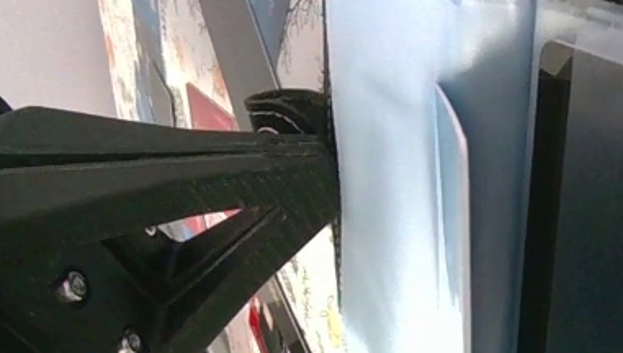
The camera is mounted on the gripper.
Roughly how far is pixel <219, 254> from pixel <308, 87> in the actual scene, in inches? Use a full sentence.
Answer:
Taking depth into account, pixel <219, 254> and pixel <308, 87> are 2.1 in apart.
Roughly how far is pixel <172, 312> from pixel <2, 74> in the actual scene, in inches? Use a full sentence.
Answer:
Taking depth into account, pixel <172, 312> and pixel <2, 74> are 22.5 in apart.
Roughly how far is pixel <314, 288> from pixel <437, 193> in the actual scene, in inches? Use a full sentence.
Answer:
Taking depth into account, pixel <314, 288> and pixel <437, 193> are 4.9 in apart.
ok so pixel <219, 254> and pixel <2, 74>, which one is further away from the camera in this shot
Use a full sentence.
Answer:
Of pixel <219, 254> and pixel <2, 74>, the camera is farther from pixel <2, 74>.
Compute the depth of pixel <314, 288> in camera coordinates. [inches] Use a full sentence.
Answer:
Pixel <314, 288> appears at a camera distance of 9.3 in.
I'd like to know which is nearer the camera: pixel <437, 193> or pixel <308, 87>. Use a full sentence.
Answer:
Of pixel <437, 193> and pixel <308, 87>, nearest the camera position is pixel <437, 193>.
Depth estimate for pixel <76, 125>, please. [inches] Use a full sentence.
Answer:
The distance between the lens and pixel <76, 125> is 7.2 in.
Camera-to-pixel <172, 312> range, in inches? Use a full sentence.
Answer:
The camera sees pixel <172, 312> at a depth of 7.3 in.
